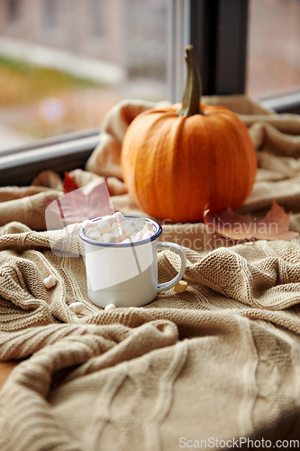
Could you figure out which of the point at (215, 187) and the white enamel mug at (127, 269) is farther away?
point at (215, 187)
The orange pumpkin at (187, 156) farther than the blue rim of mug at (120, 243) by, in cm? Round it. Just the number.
17
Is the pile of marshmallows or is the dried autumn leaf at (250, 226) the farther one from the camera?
dried autumn leaf
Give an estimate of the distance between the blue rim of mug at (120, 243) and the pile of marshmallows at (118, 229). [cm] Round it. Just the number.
3
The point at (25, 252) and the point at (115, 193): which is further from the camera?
point at (115, 193)
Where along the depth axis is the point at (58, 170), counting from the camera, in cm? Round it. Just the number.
95
